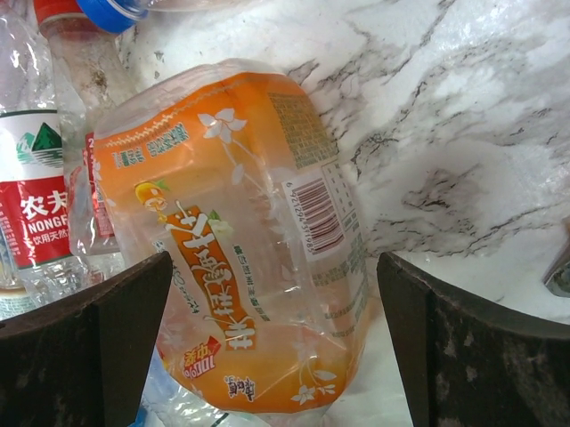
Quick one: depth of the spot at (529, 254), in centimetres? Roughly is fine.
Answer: 15
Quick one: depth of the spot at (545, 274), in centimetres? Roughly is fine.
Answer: 15
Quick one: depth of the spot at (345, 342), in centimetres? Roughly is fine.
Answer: 14
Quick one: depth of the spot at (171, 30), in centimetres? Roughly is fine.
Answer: 20
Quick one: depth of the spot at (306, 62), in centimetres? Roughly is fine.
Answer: 17
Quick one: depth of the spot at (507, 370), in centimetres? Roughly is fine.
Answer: 6
